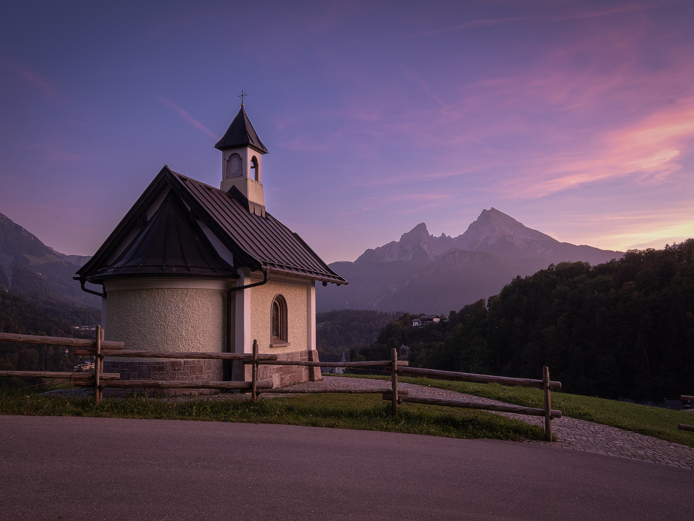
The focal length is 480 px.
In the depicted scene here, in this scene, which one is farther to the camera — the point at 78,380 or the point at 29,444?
the point at 78,380

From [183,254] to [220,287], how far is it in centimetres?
143

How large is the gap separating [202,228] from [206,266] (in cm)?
157

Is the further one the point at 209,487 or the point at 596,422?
the point at 596,422

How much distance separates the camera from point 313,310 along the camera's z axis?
1821 cm

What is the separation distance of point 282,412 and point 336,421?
1281 millimetres

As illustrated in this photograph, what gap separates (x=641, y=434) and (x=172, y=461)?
10.7 m

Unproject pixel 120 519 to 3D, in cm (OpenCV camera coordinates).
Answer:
(-207, 236, 428)

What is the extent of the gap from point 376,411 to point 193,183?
10.5 metres

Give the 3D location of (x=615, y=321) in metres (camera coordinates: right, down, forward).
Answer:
(36.62, 8.26, 65.70)

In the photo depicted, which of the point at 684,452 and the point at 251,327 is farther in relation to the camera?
the point at 251,327

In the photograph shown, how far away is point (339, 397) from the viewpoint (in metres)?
13.2

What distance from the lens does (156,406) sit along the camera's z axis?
969 centimetres

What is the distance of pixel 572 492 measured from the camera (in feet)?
19.9

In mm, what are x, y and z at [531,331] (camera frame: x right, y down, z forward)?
(30824, 11913, 80322)

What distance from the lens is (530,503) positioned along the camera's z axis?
5.51 m

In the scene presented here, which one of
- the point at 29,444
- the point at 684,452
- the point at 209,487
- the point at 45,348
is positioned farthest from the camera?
the point at 45,348

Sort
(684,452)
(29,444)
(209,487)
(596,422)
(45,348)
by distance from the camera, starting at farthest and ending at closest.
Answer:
(45,348) > (596,422) > (684,452) > (29,444) > (209,487)

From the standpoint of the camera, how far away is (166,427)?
7997mm

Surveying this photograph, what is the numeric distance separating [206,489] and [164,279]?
8937mm

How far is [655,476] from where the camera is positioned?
288 inches

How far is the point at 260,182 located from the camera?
65.2 ft

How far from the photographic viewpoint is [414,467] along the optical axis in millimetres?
6569
